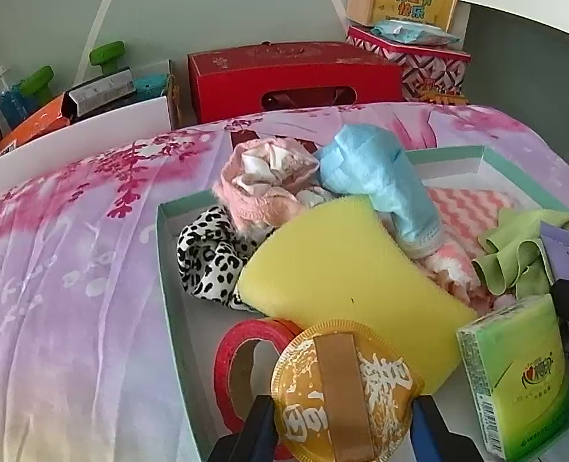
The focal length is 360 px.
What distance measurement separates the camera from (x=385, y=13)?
63.9 centimetres

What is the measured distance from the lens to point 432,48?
613 mm

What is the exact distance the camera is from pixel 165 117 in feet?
1.49

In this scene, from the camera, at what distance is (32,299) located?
22.5 centimetres

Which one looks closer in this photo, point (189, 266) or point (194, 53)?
point (189, 266)

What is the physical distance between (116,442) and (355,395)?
12.5cm

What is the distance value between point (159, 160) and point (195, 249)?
21.8 centimetres

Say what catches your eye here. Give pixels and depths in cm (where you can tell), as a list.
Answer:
- round gold puff (345, 402): 10.3 cm
- teal-rimmed white tray (169, 284): 19.6 cm
- pink floral sheet (18, 284)
- yellow sponge (348, 273): 15.3 cm

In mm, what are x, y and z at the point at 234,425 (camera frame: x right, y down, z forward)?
(-24, 81, 138)

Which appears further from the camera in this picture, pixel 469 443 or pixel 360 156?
pixel 360 156

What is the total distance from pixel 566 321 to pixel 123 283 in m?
0.27

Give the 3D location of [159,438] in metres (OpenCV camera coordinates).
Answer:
(-0.064, 0.094, 0.146)

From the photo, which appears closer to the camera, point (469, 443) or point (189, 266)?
point (469, 443)

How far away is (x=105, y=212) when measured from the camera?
0.30 metres

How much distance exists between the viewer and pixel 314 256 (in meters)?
0.16

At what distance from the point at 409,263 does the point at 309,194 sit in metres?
0.07

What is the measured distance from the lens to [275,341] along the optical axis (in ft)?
0.44

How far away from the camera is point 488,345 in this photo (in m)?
0.12
